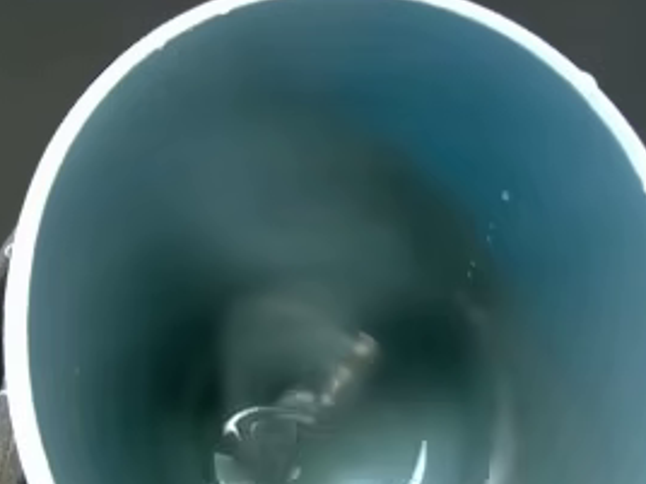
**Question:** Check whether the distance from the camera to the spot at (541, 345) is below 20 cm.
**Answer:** yes

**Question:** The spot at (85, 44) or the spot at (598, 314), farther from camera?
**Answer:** the spot at (85, 44)

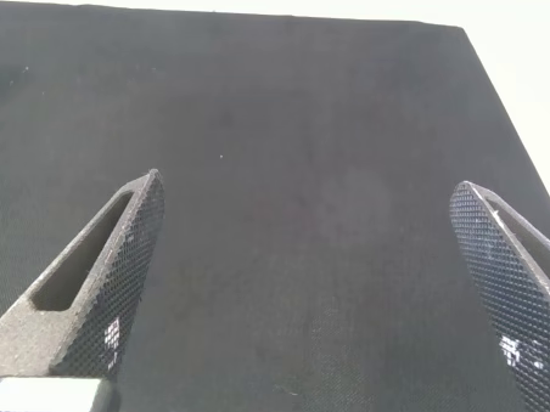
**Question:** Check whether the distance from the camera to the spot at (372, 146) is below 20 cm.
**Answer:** no

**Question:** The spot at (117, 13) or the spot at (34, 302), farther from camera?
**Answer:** the spot at (117, 13)

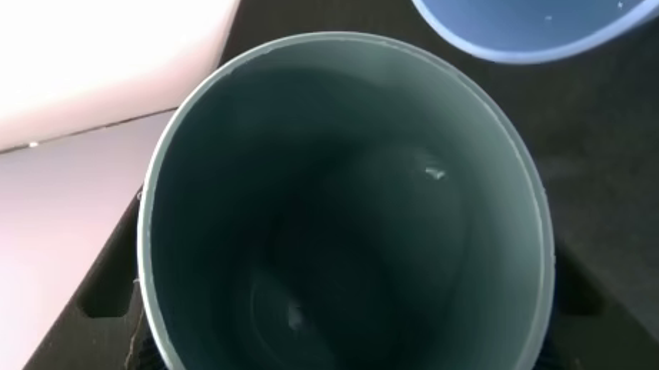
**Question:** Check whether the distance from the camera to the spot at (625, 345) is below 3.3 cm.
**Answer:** no

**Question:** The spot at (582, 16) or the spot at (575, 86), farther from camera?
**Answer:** the spot at (575, 86)

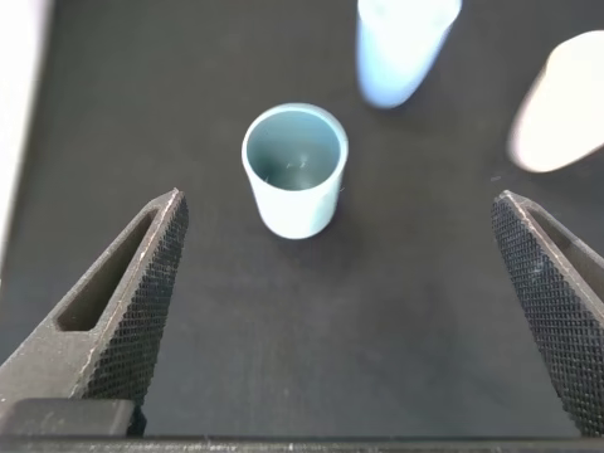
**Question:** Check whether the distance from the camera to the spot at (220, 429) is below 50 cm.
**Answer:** yes

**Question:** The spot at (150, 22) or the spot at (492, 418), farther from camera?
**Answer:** the spot at (150, 22)

